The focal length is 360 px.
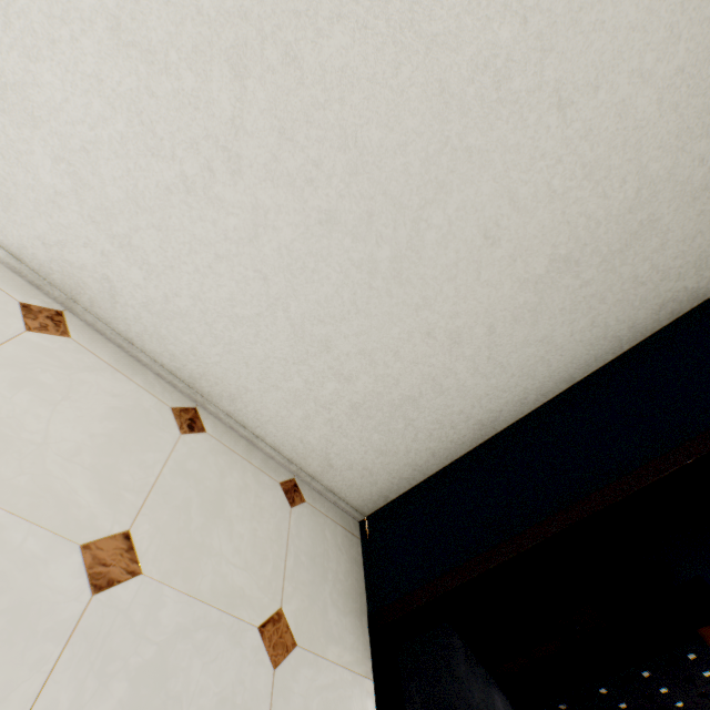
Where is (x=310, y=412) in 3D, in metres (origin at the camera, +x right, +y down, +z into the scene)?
(-0.26, 0.33, 2.06)

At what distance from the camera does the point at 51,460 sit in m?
1.22

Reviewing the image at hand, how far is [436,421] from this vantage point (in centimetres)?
216

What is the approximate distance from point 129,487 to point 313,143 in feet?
5.08

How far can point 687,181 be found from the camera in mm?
1625

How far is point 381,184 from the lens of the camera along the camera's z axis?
5.04 feet

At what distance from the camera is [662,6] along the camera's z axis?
4.36 ft

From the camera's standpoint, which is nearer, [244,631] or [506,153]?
[244,631]

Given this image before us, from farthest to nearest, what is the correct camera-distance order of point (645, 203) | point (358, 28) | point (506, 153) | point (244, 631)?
point (645, 203) > point (506, 153) > point (244, 631) > point (358, 28)

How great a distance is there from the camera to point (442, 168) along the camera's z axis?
1525mm

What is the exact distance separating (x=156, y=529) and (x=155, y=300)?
3.31 feet

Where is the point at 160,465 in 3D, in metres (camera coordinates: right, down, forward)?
(-0.85, 0.48, 1.55)

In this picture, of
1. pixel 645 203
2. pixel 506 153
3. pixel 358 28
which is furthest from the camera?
pixel 645 203

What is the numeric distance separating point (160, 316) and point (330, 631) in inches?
68.1

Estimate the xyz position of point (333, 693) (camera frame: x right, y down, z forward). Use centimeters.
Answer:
(-9, 145, 151)

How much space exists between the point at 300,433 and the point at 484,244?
4.72ft

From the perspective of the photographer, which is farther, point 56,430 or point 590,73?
point 590,73

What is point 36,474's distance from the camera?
1.16 metres

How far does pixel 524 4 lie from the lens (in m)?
1.30

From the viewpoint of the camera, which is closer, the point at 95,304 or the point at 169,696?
the point at 169,696

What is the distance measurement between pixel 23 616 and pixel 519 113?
7.70 feet

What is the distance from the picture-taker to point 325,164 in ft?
4.88

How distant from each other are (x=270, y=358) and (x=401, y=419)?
0.85 metres
